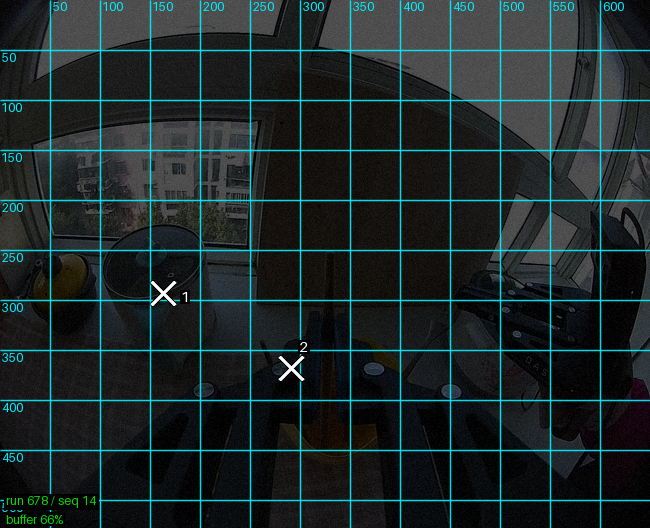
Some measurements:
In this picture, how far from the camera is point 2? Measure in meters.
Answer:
0.079m
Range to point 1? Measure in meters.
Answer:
0.255m
